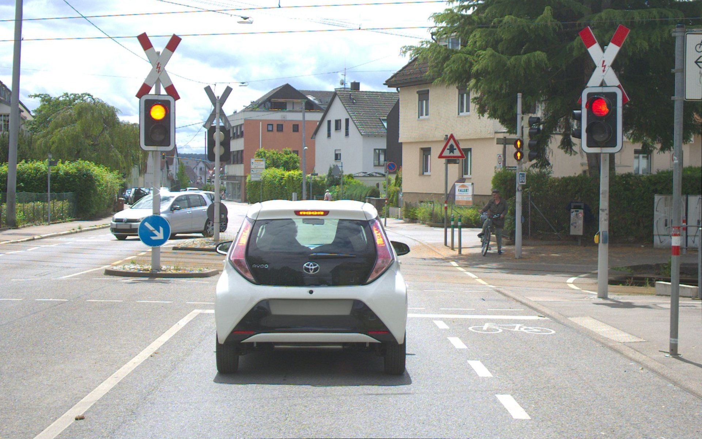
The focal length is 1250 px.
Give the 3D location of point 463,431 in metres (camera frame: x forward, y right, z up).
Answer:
(8.24, 0.75, -1.41)

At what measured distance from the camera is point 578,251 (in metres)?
32.6

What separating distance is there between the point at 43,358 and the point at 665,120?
81.0 feet

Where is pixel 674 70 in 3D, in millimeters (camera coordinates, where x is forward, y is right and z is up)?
(32497, 8443, 3716)

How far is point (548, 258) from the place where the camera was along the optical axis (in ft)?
101

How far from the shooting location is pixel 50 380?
1020 centimetres

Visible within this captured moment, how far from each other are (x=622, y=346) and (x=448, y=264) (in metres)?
16.6

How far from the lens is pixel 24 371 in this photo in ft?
35.3

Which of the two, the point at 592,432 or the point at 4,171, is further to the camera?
the point at 4,171

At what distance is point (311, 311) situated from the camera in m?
10.3

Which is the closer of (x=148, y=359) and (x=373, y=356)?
(x=373, y=356)

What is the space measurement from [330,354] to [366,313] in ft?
1.92

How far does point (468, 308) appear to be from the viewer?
1805 centimetres

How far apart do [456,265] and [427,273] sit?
3167 mm

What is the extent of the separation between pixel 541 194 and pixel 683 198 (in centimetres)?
398

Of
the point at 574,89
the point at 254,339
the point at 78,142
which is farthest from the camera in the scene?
the point at 78,142

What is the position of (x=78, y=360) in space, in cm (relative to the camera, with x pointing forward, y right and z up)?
(1141, -246, -132)

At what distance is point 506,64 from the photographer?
3043cm

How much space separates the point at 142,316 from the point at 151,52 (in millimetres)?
8070

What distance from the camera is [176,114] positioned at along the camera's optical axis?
74.6ft

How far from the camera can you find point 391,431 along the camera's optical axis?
822 centimetres

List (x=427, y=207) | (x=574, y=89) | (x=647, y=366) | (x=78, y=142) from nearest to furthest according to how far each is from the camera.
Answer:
(x=647, y=366)
(x=574, y=89)
(x=427, y=207)
(x=78, y=142)
